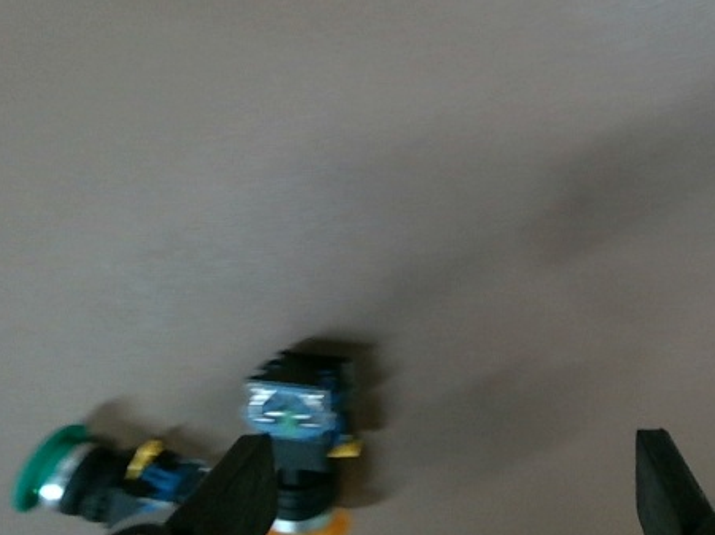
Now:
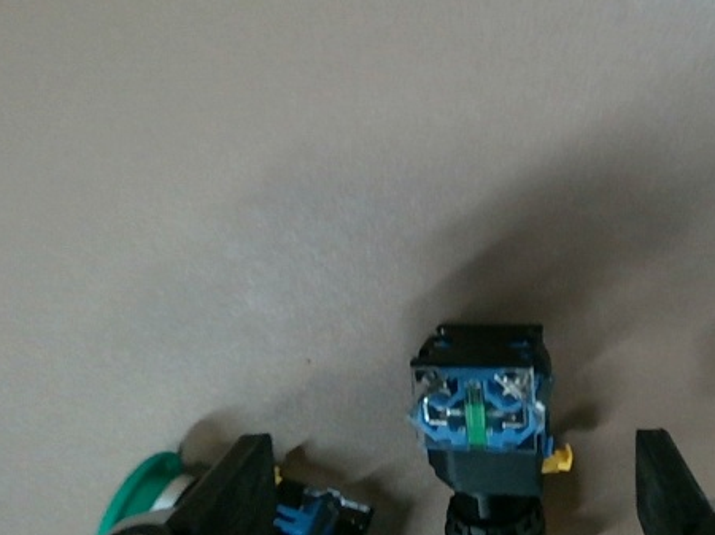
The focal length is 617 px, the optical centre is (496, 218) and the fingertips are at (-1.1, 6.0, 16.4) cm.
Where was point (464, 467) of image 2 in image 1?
[282, 451]
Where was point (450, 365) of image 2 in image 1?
[276, 382]
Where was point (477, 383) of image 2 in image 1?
[292, 396]
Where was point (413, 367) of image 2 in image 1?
[250, 381]
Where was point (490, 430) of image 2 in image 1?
[298, 427]
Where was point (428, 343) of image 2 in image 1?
[268, 365]
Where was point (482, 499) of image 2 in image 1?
[293, 472]
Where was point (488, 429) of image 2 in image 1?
[297, 426]
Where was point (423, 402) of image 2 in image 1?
[255, 405]
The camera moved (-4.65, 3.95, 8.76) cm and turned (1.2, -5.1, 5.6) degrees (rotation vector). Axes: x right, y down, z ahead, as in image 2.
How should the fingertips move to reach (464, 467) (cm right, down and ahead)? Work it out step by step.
Same point in image 1: (282, 451)
Lens distortion: small
Without the rotation = (282, 451) rotated by (-1.2, 5.1, -5.6) degrees = (364, 477)
Disparity in x = 364 - 464 = -100 px
Pixels from centre = 364 - 496 = -132 px
Depth = (focal length * move right - pixels from centre * move ahead) / disparity = (617 * (-4.65) - (-132) * 8.76) / (-100) = (-2869.05 - (-1156.32)) / (-100) = -1712.73 / (-100) = 17.1 cm
Right of the camera = (x - centre x) * depth / focal length = (464 - 496) * 17.1 / 617 = -0.9 cm
Down from the camera = (y - centre y) * depth / focal length = (467 - 218) * 17.1 / 617 = 6.9 cm
Offset = (right, down, depth) - fingertips = (-0.9, 6.9, 17.1) - (-1.1, 6.0, 16.4) = (0.2, 0.9, 0.7) cm
Is that point where the fingertips would close? maybe
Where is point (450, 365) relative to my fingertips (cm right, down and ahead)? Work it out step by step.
Same point in image 1: (276, 382)
Lens distortion: small
Without the rotation = (276, 382) rotated by (-1.2, 5.1, -5.6) degrees = (352, 409)
Disparity in x = 352 - 450 = -98 px
Pixels from centre = 352 - 496 = -144 px
Depth = (focal length * move right - pixels from centre * move ahead) / disparity = (617 * (-4.65) - (-144) * 8.76) / (-98) = (-2869.05 - (-1261.44)) / (-98) = -1607.61 / (-98) = 16.4 cm
Right of the camera = (x - centre x) * depth / focal length = (450 - 496) * 16.4 / 617 = -1.2 cm
Down from the camera = (y - centre y) * depth / focal length = (365 - 218) * 16.4 / 617 = 3.9 cm
Offset = (right, down, depth) - fingertips = (-1.2, 3.9, 16.4) - (-1.1, 6.0, 16.4) = (-0.1, -2.1, 0.0) cm
Is that point where the fingertips would close? no
